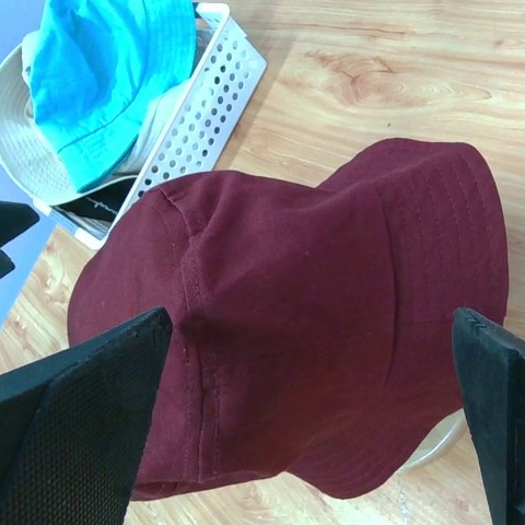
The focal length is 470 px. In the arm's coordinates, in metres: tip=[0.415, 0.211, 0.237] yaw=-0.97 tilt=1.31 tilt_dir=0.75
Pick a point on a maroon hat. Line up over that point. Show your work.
Maroon hat: at (310, 281)
Where the gripper would land: (356, 341)
Offset right in the picture ≈ -0.006 m
Offset up in the picture ≈ 0.018 m
Picture right, in the arm's axes = (cos(yaw), sin(yaw)) = (cos(-0.97), sin(-0.97)) = (0.565, -0.825)
Picture up, in the arm's axes = (-sin(yaw), cos(yaw)) = (0.825, 0.565)
Move = offset right * picture right + offset up * picture up = -0.006 * (0.565, -0.825) + 0.018 * (0.825, 0.565) = (0.011, 0.015) m
Target = tip + move = (0.415, 0.211) + (0.011, 0.015) = (0.426, 0.226) m
Distance to move = sqrt(0.011^2 + 0.015^2) = 0.019 m
Lined up already (within 0.02 m)? 0.019 < 0.02, so yes
